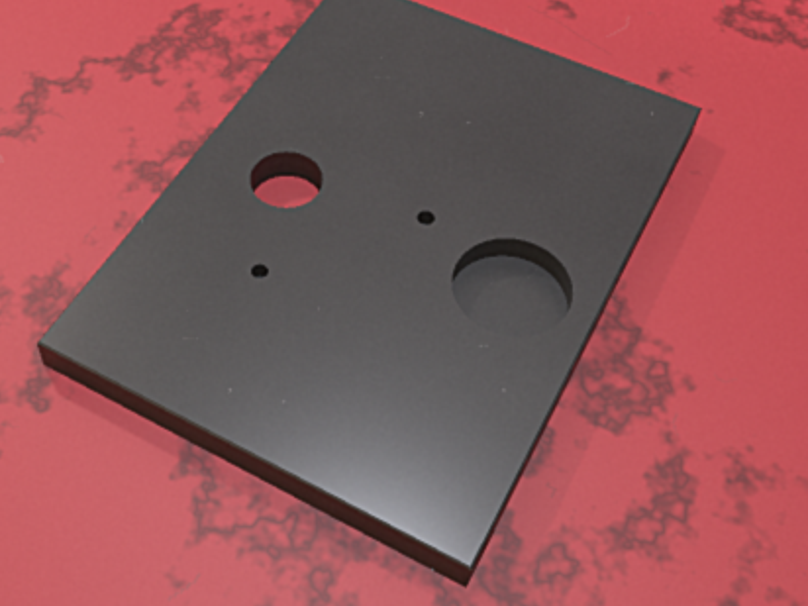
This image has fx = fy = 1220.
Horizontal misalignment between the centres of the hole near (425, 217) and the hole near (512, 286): 1 in
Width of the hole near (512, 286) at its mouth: 1 in
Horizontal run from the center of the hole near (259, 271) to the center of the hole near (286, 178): 1 in
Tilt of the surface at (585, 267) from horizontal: 0 degrees
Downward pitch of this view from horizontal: 55 degrees
